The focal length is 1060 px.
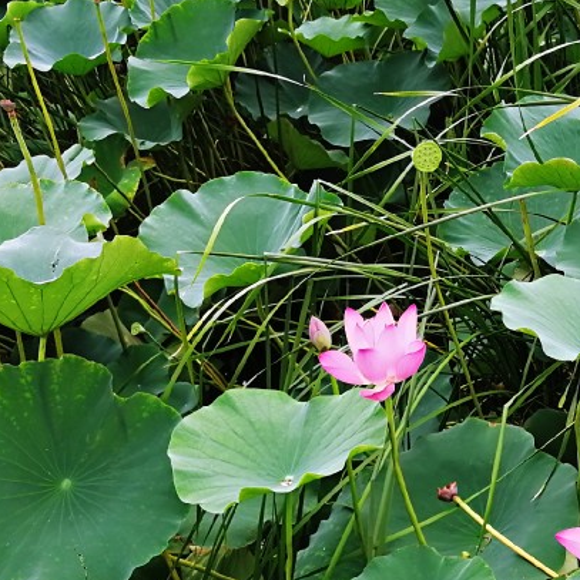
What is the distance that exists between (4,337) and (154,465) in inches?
19.9

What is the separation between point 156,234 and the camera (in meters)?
1.33

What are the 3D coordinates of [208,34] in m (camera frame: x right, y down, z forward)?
(-0.13, -0.40, 1.69)

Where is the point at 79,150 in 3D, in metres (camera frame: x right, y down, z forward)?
(-0.31, -0.20, 1.56)

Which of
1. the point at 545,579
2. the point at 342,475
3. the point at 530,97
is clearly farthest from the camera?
the point at 530,97

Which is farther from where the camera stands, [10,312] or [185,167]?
[185,167]

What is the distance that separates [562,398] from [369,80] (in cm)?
73

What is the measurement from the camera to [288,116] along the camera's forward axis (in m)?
1.75

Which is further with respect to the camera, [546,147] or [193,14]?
[193,14]

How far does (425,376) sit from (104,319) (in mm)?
505

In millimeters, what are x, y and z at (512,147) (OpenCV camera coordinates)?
(268, -170, 1286)

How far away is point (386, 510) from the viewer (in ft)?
3.40

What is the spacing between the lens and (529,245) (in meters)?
1.21

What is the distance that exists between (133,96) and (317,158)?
0.30 m

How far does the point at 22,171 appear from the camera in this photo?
1.46 metres

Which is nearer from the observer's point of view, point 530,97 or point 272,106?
point 530,97

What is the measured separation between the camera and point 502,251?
48.8 inches

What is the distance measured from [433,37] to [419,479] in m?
0.78

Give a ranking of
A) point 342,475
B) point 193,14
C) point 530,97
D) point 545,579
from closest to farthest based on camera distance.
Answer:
1. point 545,579
2. point 342,475
3. point 530,97
4. point 193,14

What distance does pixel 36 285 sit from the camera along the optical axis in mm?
1012

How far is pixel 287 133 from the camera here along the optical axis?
1685 millimetres

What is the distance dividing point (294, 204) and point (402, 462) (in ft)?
1.20

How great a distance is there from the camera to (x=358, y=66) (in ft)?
5.51
